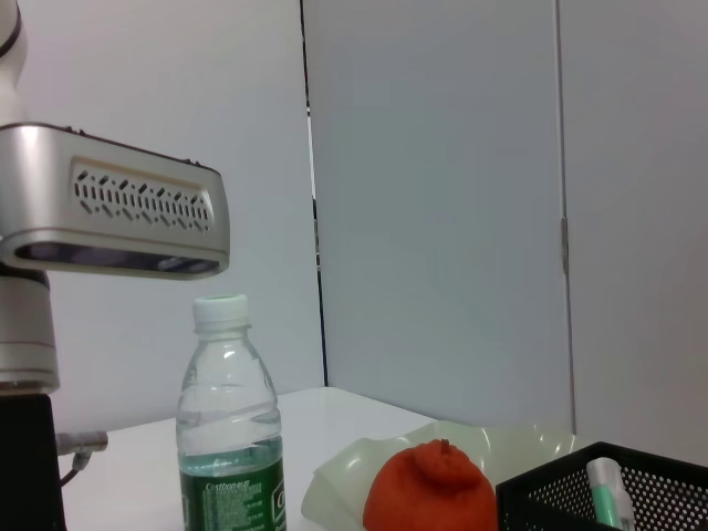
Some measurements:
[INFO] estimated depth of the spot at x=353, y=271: 83.6 cm.
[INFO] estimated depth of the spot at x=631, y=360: 53.6 cm.
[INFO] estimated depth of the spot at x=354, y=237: 82.7 cm.
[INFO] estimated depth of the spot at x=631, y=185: 52.2 cm.
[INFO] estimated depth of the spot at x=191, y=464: 37.6 cm.
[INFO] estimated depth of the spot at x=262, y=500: 37.8 cm.
